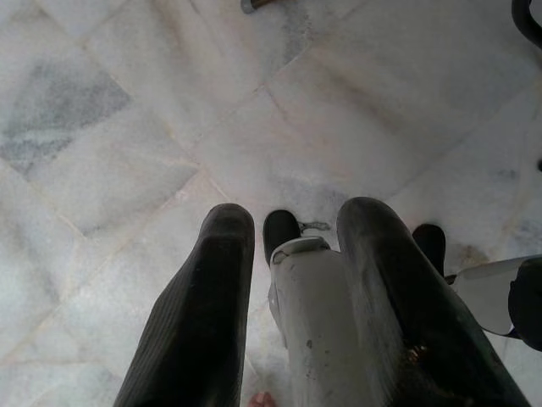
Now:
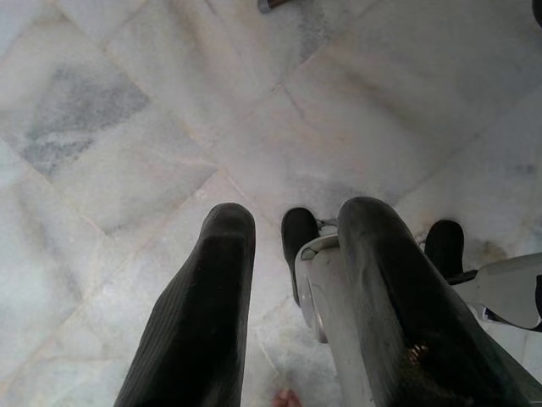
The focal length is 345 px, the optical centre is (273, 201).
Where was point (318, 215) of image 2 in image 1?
[300, 218]
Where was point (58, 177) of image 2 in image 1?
[36, 176]
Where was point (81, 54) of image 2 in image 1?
[61, 51]
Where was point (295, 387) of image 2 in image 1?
[274, 391]
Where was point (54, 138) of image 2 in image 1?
[32, 136]
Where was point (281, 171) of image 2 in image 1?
[263, 173]
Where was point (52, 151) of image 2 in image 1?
[29, 149]
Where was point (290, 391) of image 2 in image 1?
[267, 395]
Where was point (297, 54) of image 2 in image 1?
[281, 55]
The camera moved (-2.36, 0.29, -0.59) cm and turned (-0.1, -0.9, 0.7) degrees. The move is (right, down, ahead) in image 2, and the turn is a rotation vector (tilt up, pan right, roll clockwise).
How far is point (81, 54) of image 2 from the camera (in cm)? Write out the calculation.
Same point in image 1: (61, 51)
Lens distortion: small
With the camera's turn undone = (61, 51) rotated by (0.1, 0.9, -0.7) degrees = (66, 54)
Parallax in x = 66 − 81 = -15 px
Pixels from centre = 66 − 273 = -207 px
Depth = (focal length × move right − pixels from centre × move ahead) / parallax = (345 × (-2.36) − (-207) × (-0.59)) / (-15) = (-814.2 − 122.13) / (-15) = -936.33 / (-15) = 62.4 cm
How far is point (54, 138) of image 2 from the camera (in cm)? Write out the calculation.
Same point in image 1: (32, 136)
Lens distortion: small
With the camera's turn undone = (32, 136) rotated by (0.1, 0.9, -0.7) degrees = (39, 139)
Parallax in x = 39 − 54 = -15 px
Pixels from centre = 39 − 273 = -234 px
Depth = (focal length × move right − pixels from centre × move ahead) / parallax = (345 × (-2.36) − (-234) × (-0.59)) / (-15) = (-814.2 − 138.06) / (-15) = -952.26 / (-15) = 63.5 cm
